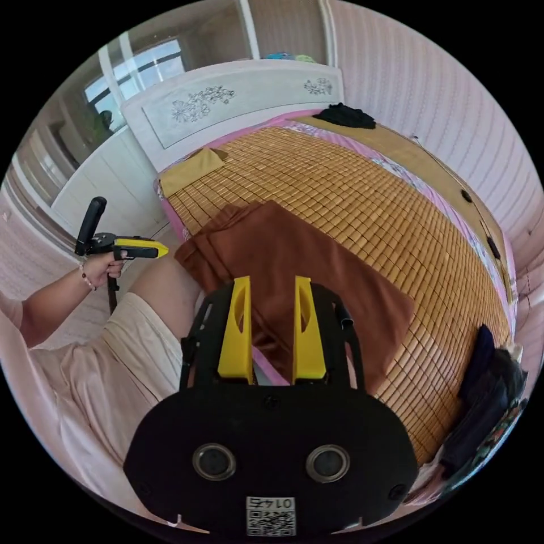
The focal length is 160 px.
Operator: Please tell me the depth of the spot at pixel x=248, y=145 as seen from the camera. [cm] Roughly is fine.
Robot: Around 69 centimeters.
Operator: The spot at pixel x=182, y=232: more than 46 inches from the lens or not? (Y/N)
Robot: N.
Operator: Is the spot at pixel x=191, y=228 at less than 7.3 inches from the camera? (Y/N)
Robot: N.
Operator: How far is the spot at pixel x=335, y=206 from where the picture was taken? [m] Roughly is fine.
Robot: Around 0.46 meters.
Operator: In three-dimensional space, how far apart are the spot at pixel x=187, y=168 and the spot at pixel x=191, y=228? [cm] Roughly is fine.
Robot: Around 42 centimeters.
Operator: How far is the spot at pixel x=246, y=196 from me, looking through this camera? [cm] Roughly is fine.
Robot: Around 49 centimeters.
